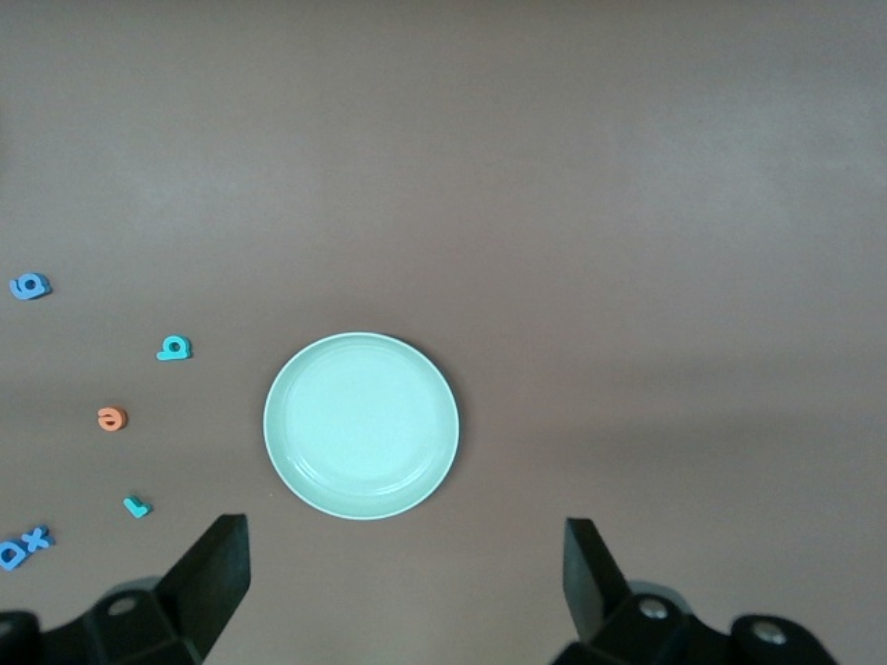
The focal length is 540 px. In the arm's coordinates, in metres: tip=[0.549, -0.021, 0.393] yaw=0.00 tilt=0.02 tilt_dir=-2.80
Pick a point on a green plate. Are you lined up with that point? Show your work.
Green plate: pixel (361, 424)
Spot straight below the gripper: (438, 345)
Offset right in the picture ≈ -0.083 m
Offset up in the picture ≈ -0.083 m
Picture right, in the arm's axes = (cos(yaw), sin(yaw)) = (cos(0.00), sin(0.00)) = (1.000, 0.000)
Picture up, in the arm's axes = (-sin(yaw), cos(yaw)) = (0.000, 1.000)
Move = offset right × picture right + offset up × picture up = -0.083 × (1.000, 0.000) + (-0.083) × (0.000, 1.000) = (-0.083, -0.083) m
Target = tip + move = (0.549, -0.021) + (-0.083, -0.083) = (0.466, -0.104) m
Distance to move = √((-0.083)² + (-0.083)²) = 0.117 m
Lined up (within 0.02 m)? 0.117 ≥ 0.02, so no
